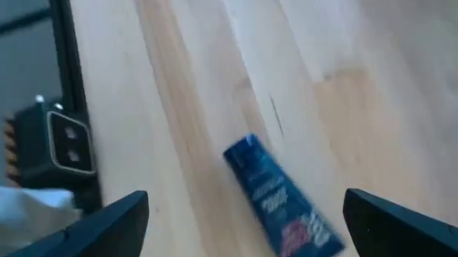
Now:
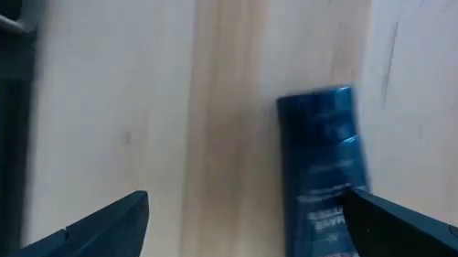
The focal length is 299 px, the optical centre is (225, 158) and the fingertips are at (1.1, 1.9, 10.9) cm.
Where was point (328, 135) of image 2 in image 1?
[249, 158]
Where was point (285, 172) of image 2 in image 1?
[243, 189]
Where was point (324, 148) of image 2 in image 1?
[252, 166]
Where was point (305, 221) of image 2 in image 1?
[265, 210]
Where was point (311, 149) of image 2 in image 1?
[246, 170]
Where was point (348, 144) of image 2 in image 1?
[265, 160]
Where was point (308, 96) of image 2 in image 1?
[236, 146]
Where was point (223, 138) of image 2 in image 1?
[208, 188]
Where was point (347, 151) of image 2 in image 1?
[266, 164]
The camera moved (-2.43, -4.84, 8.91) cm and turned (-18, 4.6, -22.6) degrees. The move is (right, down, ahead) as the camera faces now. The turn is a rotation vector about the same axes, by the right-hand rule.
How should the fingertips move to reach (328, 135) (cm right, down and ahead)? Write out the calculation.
In image 1: (249, 158)
Lens distortion: small
With the camera's turn undone = (249, 158) rotated by (18, -4.6, 22.6) degrees = (243, 69)
Parallax in x = 243 - 328 = -85 px
Pixels from centre = 243 - 225 = 18 px
Depth = (focal length × move right - pixels from centre × move ahead) / parallax = (299 × (-2.43) - 18 × 8.91) / (-85) = (-726.57 - 160.38) / (-85) = -886.95 / (-85) = 10.4 cm
Right of the camera = (x - centre x) × depth / focal length = (328 - 225) × 10.4 / 299 = 3.6 cm
Down from the camera = (y - centre y) × depth / focal length = (135 - 158) × 10.4 / 299 = -0.8 cm
From the fingertips = (right, down, depth) - fingertips = (3.6, -0.8, 10.4) - (1.1, 1.9, 10.9) = (2.5, -2.7, -0.5) cm
Between the fingers? no
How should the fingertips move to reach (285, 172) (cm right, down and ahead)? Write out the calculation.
In image 1: (243, 189)
Lens distortion: small
With the camera's turn undone = (243, 189) rotated by (18, -4.6, 22.6) degrees = (225, 96)
Parallax in y = 96 - 172 = -76 px
Pixels from centre = 96 - 158 = -62 px
Depth = (focal length × move down - pixels from centre × move ahead) / parallax = (299 × (-4.84) - (-62) × 8.91) / (-76) = (-1447.16 - (-552.42)) / (-76) = -894.74 / (-76) = 11.8 cm
Right of the camera = (x - centre x) × depth / focal length = (285 - 225) × 11.8 / 299 = 2.4 cm
Down from the camera = (y - centre y) × depth / focal length = (172 - 158) × 11.8 / 299 = 0.6 cm
From the fingertips = (right, down, depth) - fingertips = (2.4, 0.6, 11.8) - (1.1, 1.9, 10.9) = (1.3, -1.3, 0.9) cm
Between the fingers? maybe
